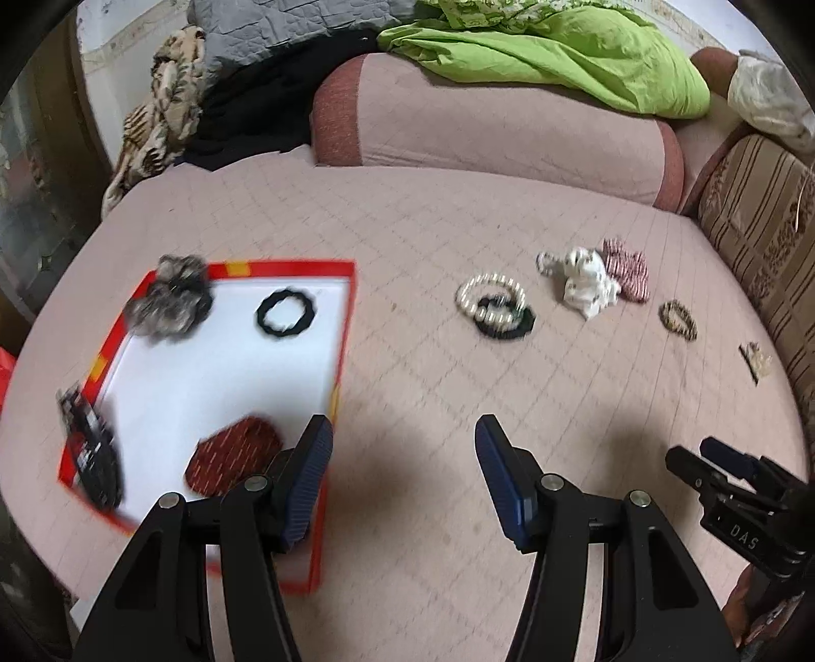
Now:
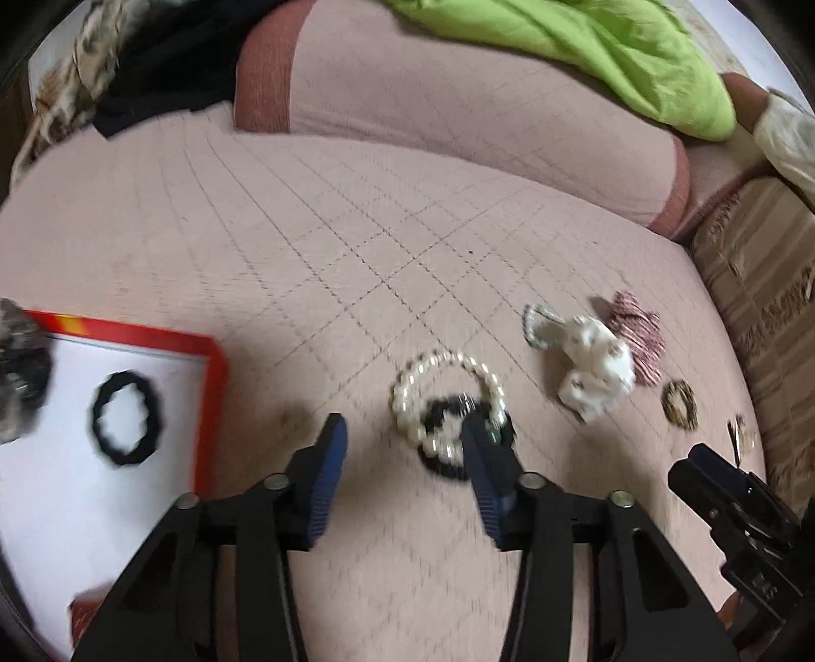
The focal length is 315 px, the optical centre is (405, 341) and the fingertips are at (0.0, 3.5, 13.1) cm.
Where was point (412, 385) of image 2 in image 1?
[467, 291]
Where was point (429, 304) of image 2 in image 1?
[474, 253]
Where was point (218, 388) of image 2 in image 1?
[353, 294]
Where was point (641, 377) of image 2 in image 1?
[631, 292]
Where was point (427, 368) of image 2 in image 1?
[475, 283]
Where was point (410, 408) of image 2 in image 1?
[467, 302]
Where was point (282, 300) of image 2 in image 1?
[386, 254]
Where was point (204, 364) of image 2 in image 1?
[346, 281]
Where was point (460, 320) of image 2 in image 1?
[494, 261]
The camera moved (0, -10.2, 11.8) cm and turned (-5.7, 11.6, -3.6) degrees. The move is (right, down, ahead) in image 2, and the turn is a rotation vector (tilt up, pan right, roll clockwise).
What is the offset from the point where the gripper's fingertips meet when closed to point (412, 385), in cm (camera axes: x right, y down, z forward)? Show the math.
Same point in image 1: (467, 291)
Lens distortion: small
With the camera's turn undone = (467, 291) rotated by (5.7, -11.6, 3.6) degrees = (407, 262)
Parallax in y = 262 - 385 = -123 px
Pixels from centre = 262 - 341 = -79 px
Depth = (focal length * move down - pixels from centre * move ahead) / parallax = (315 * (-10.2) - (-79) * 11.8) / (-123) = (-3213 - (-932.2)) / (-123) = -2280.8 / (-123) = 18.5 cm
Right of the camera = (x - centre x) * depth / focal length = (412 - 405) * 18.5 / 315 = 0.4 cm
Down from the camera = (y - centre y) * depth / focal length = (385 - 341) * 18.5 / 315 = 2.6 cm
Offset = (right, down, depth) - fingertips = (0.4, 2.6, 18.5) - (0.0, 3.5, 13.1) = (0.4, -0.9, 5.4) cm
Would closing now pinch that exact spot? no
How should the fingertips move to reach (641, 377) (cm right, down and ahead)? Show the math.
Same point in image 1: (631, 292)
Lens distortion: too large to triangulate
Depth ≈ 20.8 cm
Right of the camera ≈ 19.8 cm
Down from the camera ≈ 3.0 cm
Offset = (right, down, depth) - fingertips = (19.8, 3.0, 20.8) - (0.0, 3.5, 13.1) = (19.8, -0.5, 7.7) cm
Would closing now pinch that exact spot? no
